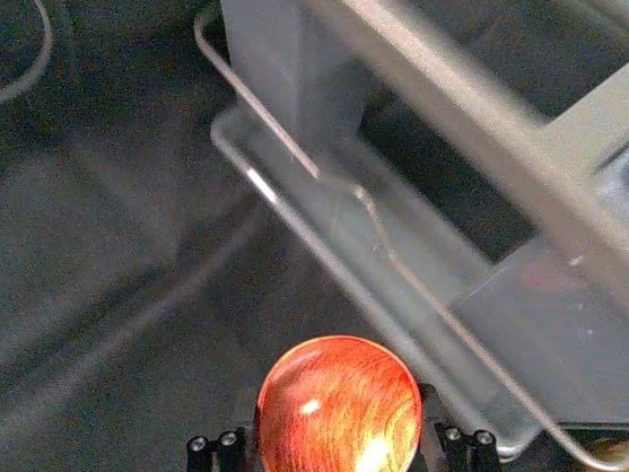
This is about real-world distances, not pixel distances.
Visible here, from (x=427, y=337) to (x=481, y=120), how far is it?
0.15 metres

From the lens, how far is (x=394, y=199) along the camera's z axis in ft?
0.84

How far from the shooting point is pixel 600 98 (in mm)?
97

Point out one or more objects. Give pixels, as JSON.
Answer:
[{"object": "wooden spoon", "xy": [337, 420]}]

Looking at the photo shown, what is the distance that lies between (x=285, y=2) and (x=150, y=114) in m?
0.16

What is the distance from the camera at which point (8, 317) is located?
0.751 feet

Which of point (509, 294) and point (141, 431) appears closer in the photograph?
point (509, 294)

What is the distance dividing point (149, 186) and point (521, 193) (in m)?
0.22

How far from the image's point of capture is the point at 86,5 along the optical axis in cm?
31.0

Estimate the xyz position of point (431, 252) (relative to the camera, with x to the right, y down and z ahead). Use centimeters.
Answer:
(6.5, 0.9, 24.8)

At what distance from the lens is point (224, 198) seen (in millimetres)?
263

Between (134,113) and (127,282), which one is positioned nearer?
(127,282)

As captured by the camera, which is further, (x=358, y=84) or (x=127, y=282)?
(x=127, y=282)

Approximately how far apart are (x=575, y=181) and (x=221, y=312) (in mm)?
187

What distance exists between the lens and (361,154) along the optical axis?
261 millimetres

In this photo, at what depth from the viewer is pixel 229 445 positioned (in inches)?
5.24

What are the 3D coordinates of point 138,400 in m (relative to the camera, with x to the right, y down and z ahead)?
(-0.088, 0.082, 0.219)

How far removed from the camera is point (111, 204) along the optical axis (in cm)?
25.7
